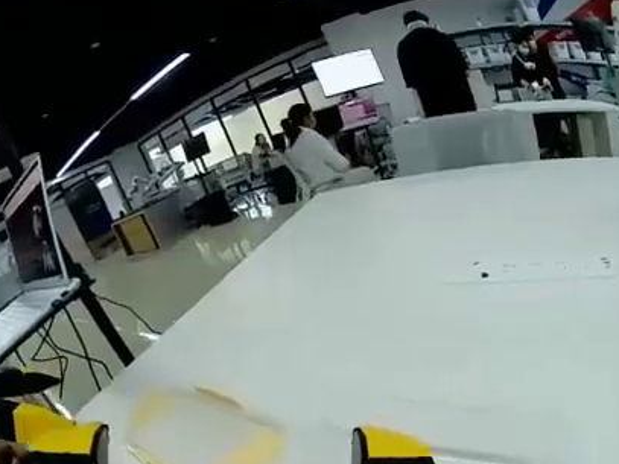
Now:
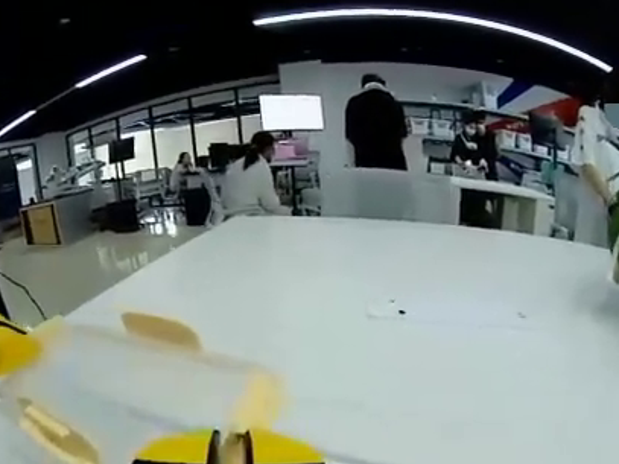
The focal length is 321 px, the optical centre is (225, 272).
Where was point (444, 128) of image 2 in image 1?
[499, 52]
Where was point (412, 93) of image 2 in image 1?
[458, 23]
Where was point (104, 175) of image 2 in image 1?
[186, 174]
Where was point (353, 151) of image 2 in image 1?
[418, 97]
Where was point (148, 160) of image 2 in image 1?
[225, 150]
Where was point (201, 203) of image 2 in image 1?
[287, 180]
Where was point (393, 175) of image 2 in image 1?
[455, 119]
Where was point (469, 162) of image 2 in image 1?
[535, 82]
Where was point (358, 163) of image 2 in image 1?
[425, 109]
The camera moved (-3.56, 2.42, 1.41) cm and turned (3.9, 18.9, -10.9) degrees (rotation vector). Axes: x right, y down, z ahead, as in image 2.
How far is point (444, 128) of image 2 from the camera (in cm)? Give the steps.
Match in image 1: (499, 52)
Lens distortion: too large to triangulate
Depth by eye ≈ 312.5 cm
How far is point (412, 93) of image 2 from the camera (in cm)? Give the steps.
Match in image 1: (458, 23)
Lens distortion: too large to triangulate
Depth by eye ≈ 322.0 cm
